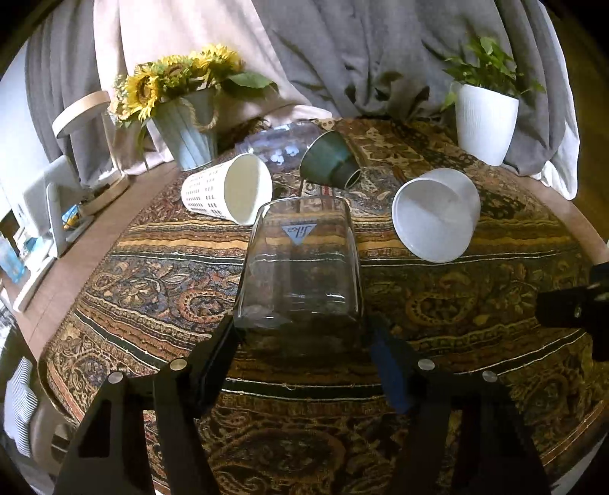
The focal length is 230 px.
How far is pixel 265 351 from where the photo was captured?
0.11 meters

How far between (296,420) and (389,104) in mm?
570

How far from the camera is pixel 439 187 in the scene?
135mm

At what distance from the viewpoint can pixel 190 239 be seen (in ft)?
0.77

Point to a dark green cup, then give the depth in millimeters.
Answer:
[327,160], 245 millimeters

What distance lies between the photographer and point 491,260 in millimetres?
159

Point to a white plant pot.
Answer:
[483, 121]

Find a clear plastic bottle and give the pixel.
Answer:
[282, 144]

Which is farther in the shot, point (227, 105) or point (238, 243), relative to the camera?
point (227, 105)

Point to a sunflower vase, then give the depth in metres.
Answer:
[186, 129], 0.369 metres

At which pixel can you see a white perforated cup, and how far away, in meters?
[228,190], 0.200 meters

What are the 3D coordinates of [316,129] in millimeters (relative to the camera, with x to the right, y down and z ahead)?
(22, -192, 313)

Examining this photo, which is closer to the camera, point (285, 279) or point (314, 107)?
point (285, 279)

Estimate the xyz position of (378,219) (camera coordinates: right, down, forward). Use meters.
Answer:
(0.075, -0.038, 0.219)

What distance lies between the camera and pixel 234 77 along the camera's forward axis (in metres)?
0.35

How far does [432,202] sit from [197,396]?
17.7 centimetres

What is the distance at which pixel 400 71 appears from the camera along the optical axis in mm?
320

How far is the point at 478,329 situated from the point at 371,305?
0.08m

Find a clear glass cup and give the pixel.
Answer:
[301,266]

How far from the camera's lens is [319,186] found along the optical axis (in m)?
0.28

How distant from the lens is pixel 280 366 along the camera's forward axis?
0.13 meters

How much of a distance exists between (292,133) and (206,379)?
0.32 meters

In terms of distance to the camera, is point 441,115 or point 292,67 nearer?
point 441,115
